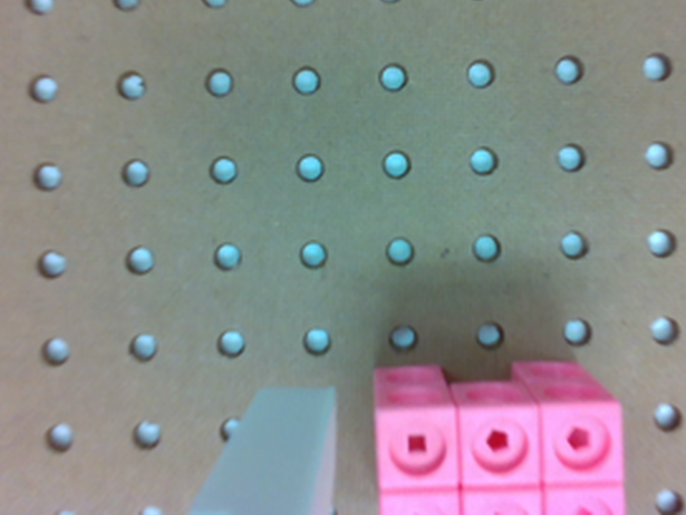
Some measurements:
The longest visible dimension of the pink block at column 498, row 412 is 2.7 cm.
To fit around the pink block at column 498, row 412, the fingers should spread 1.8 cm.
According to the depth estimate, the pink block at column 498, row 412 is 18.3 cm from the camera.
